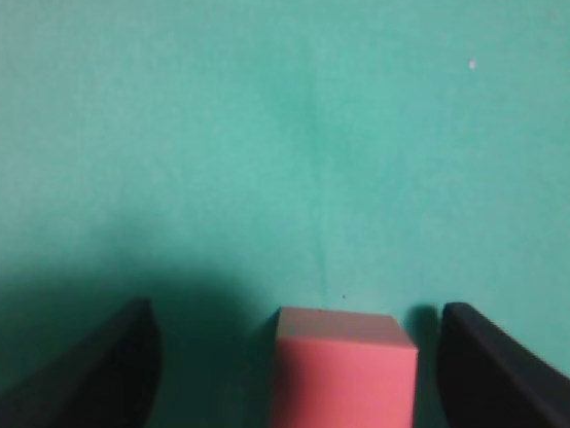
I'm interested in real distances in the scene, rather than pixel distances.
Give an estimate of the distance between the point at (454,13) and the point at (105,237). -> about 11.5 cm
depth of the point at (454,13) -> about 13.8 cm
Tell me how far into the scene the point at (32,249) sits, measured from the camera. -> about 14.3 cm
